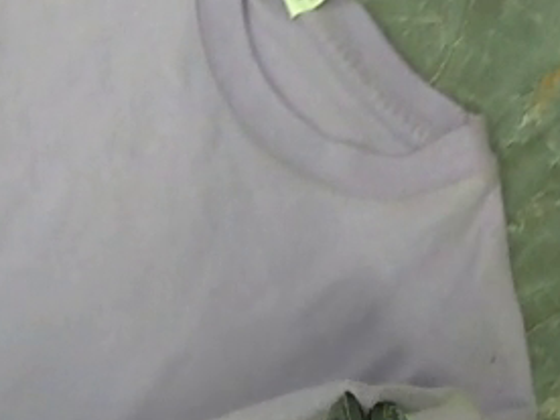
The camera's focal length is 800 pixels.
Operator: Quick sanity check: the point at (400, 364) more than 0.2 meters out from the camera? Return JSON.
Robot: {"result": true}
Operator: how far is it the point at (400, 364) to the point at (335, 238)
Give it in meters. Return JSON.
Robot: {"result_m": 0.058}
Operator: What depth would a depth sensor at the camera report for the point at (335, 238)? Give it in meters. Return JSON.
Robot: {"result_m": 0.328}
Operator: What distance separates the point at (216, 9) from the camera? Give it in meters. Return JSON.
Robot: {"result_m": 0.378}
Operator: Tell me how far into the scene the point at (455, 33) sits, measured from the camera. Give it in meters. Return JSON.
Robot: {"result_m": 0.347}
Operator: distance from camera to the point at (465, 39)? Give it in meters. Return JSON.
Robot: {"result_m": 0.345}
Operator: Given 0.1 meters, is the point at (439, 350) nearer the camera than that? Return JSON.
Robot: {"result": false}
